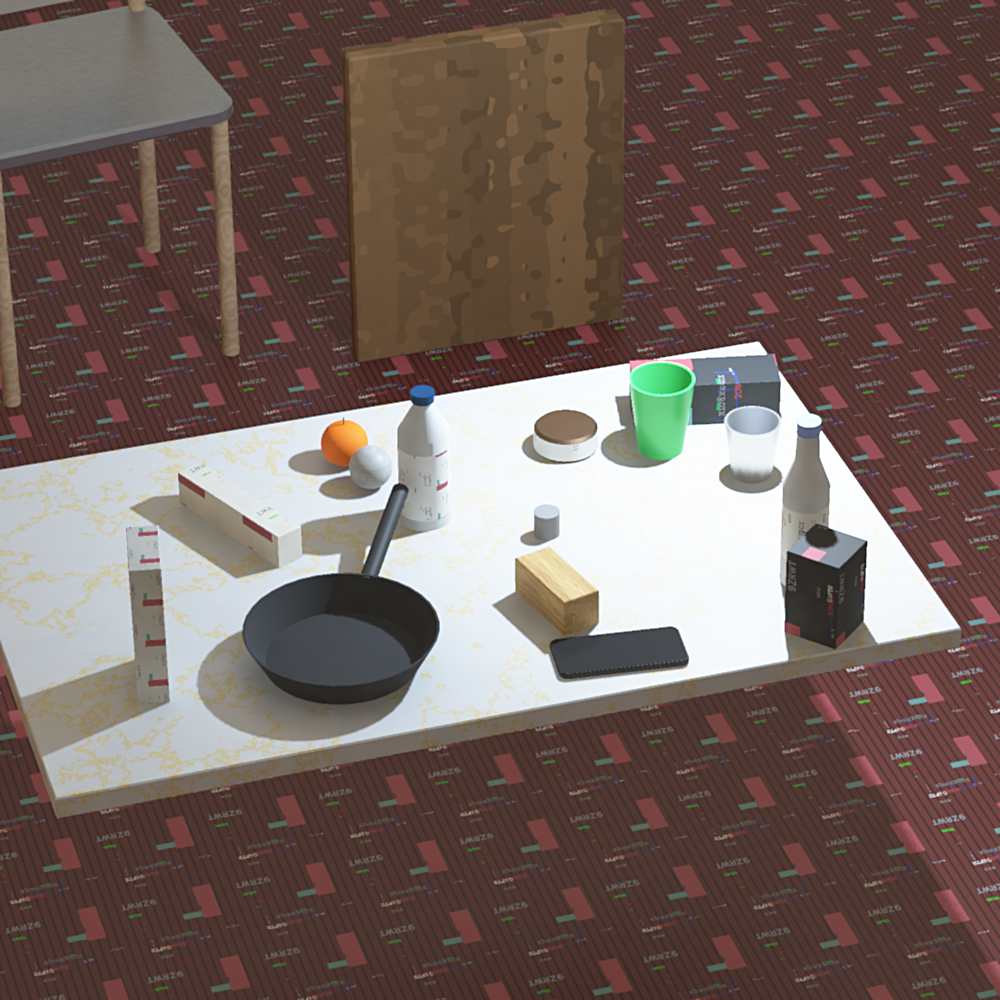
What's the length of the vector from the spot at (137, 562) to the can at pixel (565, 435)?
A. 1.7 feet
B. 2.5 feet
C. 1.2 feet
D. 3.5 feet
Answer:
B
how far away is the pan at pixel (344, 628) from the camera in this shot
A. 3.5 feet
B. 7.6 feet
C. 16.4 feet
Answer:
C
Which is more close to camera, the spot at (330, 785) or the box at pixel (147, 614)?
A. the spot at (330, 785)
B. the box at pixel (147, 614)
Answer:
B
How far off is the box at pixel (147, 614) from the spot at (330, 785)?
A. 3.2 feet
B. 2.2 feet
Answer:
A
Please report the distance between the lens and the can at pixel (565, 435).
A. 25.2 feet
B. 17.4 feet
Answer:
B
